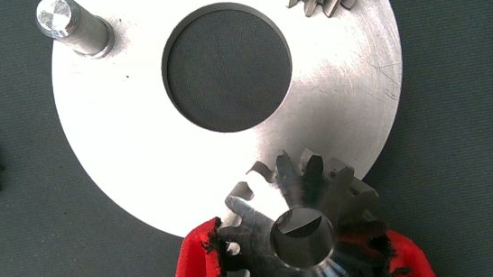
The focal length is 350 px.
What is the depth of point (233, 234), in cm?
8.7
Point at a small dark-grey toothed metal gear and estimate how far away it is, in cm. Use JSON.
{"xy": [300, 228], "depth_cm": 10.8}
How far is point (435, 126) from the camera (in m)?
0.14
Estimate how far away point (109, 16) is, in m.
0.13
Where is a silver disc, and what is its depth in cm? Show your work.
Pixel: (170, 170)
Endpoints: (53, 83), (400, 83)
Size in pixels = 400 − 53 = 347 px
Physical size ≈ 13.6 cm
Distance = focal length × physical size / size in pixels = 350 × 13.6 / 347 = 13.7 cm
